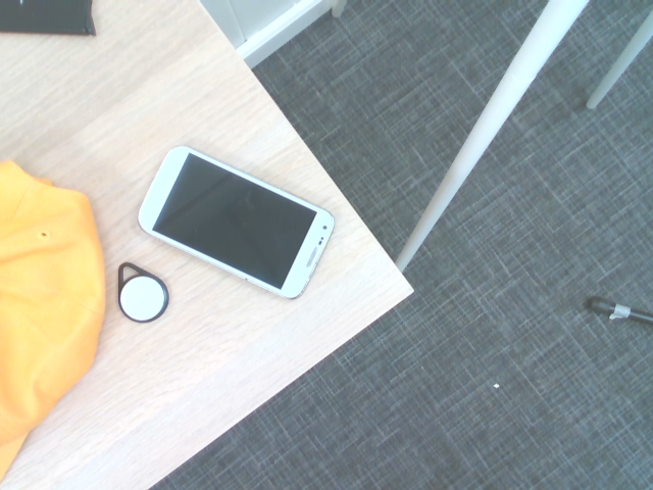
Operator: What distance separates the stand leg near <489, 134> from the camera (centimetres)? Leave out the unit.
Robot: 58.0
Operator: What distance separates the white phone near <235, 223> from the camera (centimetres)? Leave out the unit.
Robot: 44.4
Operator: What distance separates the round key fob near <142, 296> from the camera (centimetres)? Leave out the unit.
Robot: 44.6
